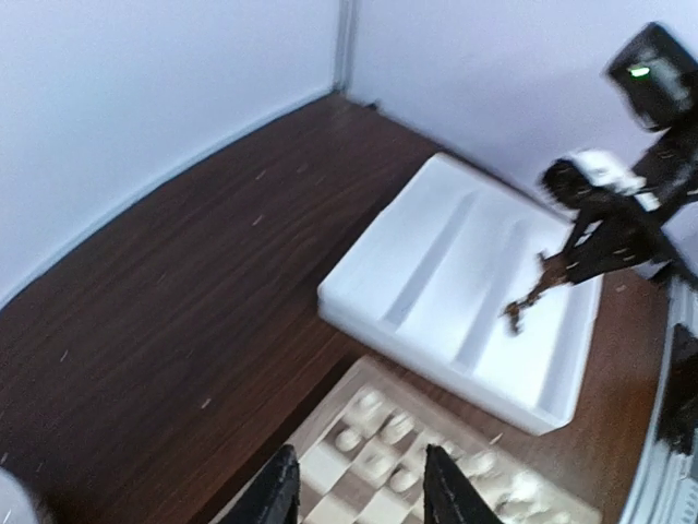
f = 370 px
1. How far must the fingertips go to be at the white rectangular two-compartment tray near (422, 286)?
(A) 0.314 meters
(B) 0.649 meters
(C) 1.339 meters
(D) 2.764 meters
A
